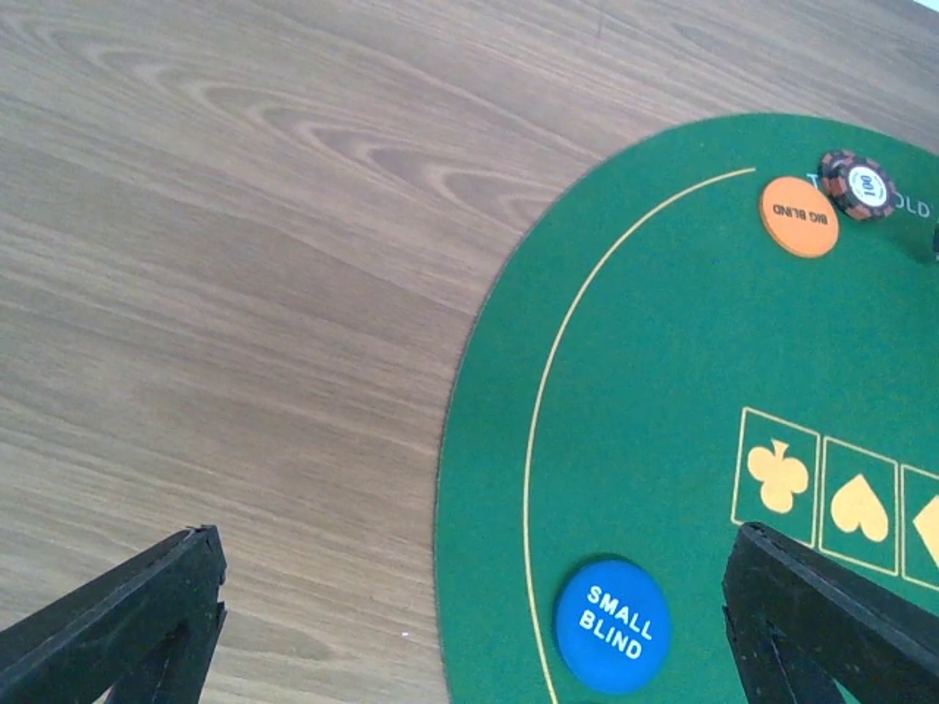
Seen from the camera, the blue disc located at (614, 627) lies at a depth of 22.2 centimeters.
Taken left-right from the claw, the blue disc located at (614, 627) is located 5.6 centimeters right.
